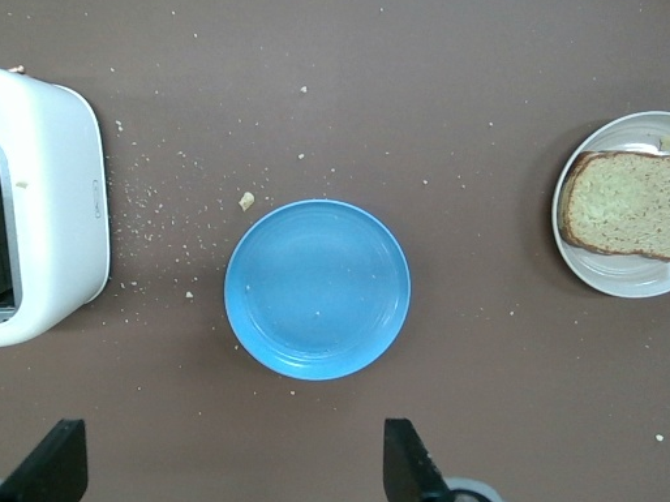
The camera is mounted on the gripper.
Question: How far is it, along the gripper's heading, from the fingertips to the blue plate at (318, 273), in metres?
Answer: Around 0.389 metres forward.

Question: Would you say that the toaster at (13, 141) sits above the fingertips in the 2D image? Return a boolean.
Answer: True.

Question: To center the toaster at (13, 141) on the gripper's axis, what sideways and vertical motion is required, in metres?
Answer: It's 0.180 metres to the left and 0.116 metres up.

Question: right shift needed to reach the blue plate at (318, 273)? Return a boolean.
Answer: True

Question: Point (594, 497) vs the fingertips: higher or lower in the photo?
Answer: Point (594, 497) is lower in the photo.

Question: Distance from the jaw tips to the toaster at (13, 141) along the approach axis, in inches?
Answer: Approx. 8.7 inches.

